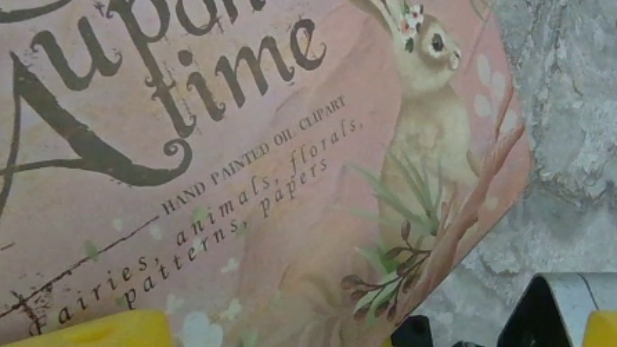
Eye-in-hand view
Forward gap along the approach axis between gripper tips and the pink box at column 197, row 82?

1.0 in.

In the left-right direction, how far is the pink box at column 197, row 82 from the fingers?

Left: 1.3 in.

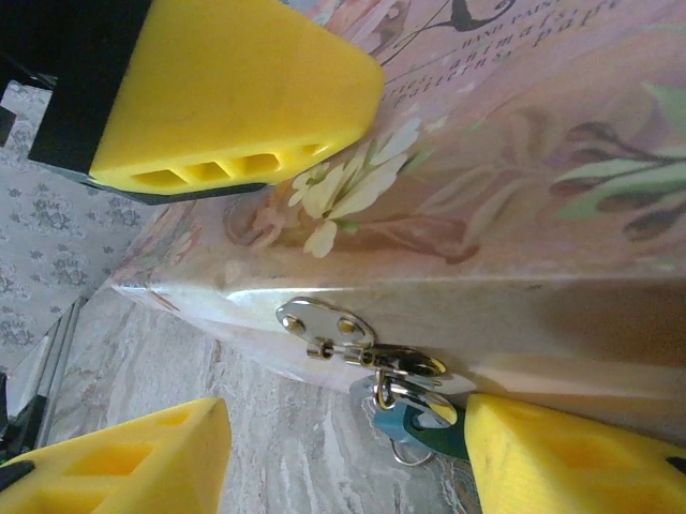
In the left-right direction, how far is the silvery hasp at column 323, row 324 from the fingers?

Left: 0.2 in.

